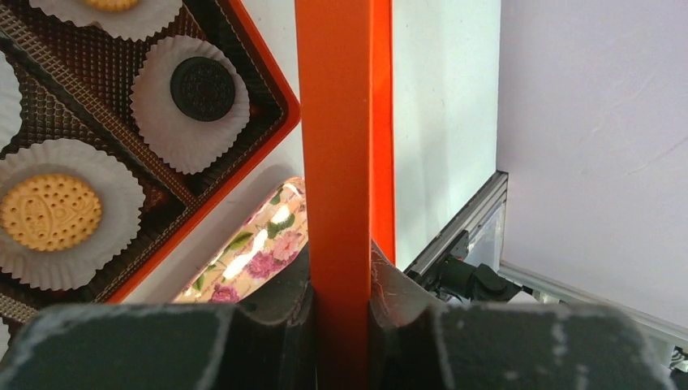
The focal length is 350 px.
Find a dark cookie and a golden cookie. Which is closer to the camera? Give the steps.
Dark cookie: pixel (201, 83), depth ≈ 25.4 cm
Golden cookie: pixel (51, 210), depth ≈ 21.0 cm
Depths: 21.0 < 25.4
Closer to the camera: golden cookie
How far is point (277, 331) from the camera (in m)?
0.050
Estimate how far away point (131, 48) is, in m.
0.218
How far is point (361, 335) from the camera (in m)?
0.085
